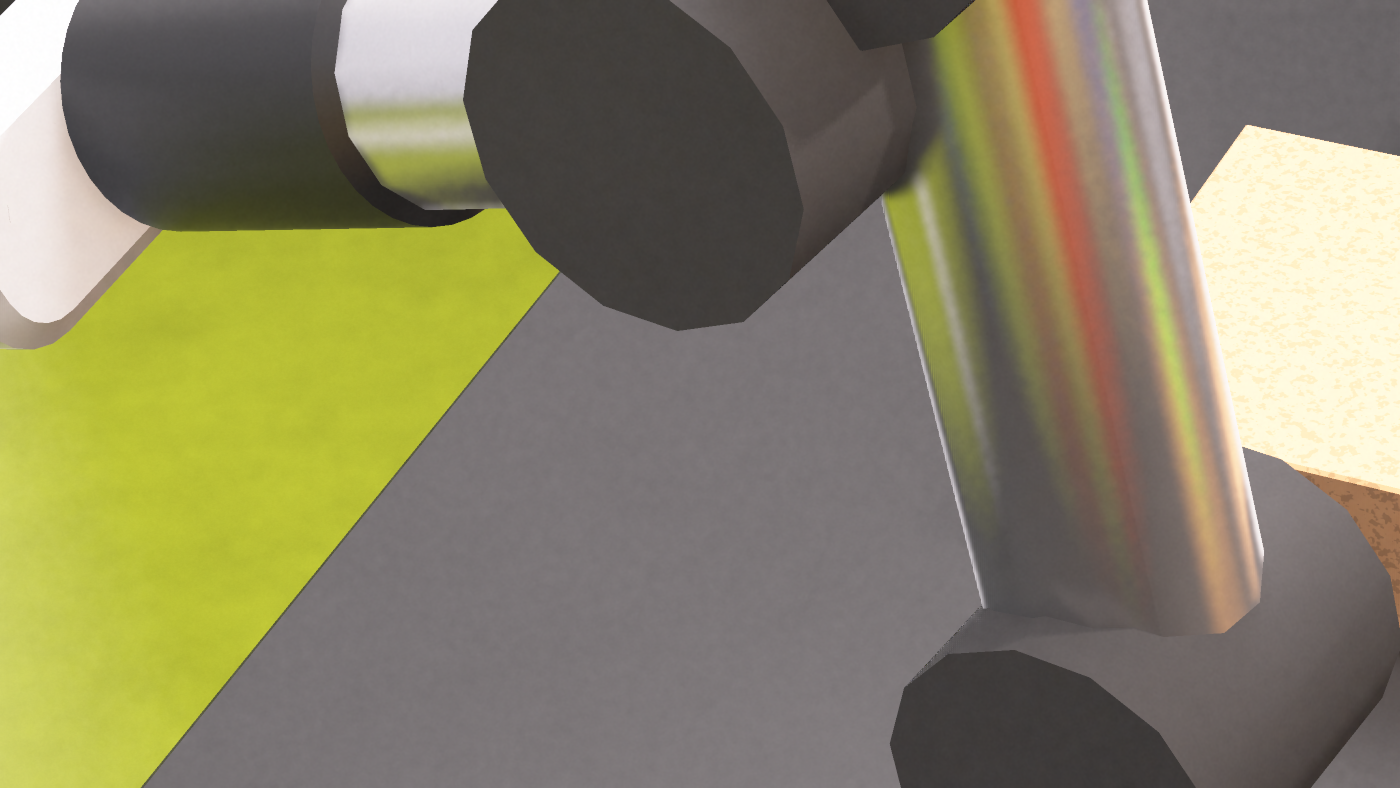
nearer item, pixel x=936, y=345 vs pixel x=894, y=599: Pixel x=936, y=345
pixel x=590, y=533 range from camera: 93.5 cm
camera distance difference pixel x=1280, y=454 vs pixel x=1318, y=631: 19.4 cm
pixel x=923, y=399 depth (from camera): 97.0 cm
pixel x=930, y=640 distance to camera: 89.8 cm
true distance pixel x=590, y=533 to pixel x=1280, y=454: 15.6 cm
